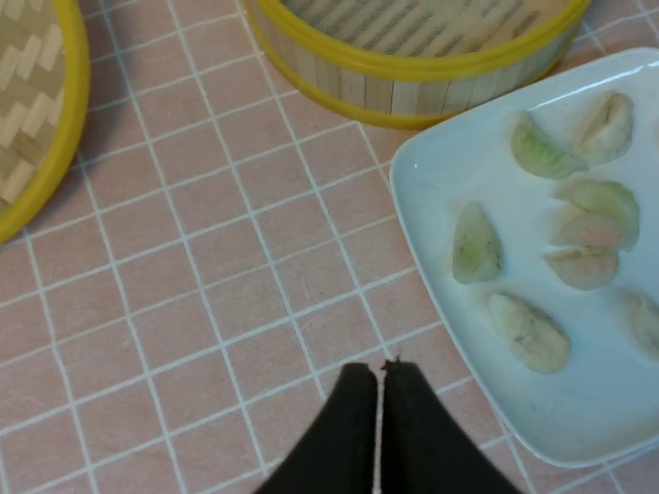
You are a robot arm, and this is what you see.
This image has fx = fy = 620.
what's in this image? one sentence A dark gripper points at a table surface with a pink and white tile pattern, with a white plate of pale green and cream dumpling-like pieces on the right and yellow-rimmed woven steamer-style baskets along the top and left.
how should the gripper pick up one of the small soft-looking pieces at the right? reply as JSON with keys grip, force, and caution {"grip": "pinch across the narrow sides of one piece", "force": "light", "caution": "it looks soft, so avoid squashing it or knocking its neighbors"}
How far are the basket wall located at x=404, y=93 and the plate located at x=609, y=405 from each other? 23.3 cm
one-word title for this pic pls Dumplings
